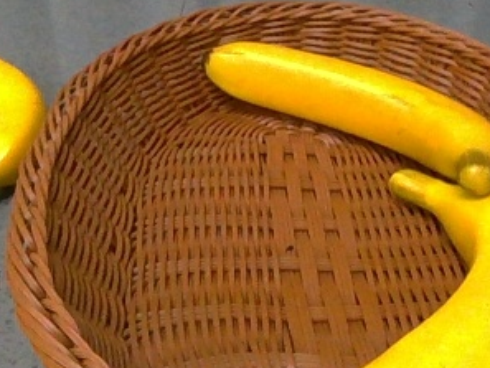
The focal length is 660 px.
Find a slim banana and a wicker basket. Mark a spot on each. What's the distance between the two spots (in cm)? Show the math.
Slim banana: pixel (373, 104), depth ~ 36.3 cm
Wicker basket: pixel (215, 253), depth ~ 31.6 cm
Difference across the image ~ 11.5 cm
Depth difference = 36.3 - 31.6 = 4.7 cm
Distance = sqrt(difference across the image**2 + depth difference**2) = sqrt(11.5**2 + 4.7**2) = 12.4 cm
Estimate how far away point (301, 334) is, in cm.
27.4
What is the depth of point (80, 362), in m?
0.193
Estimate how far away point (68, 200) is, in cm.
28.9
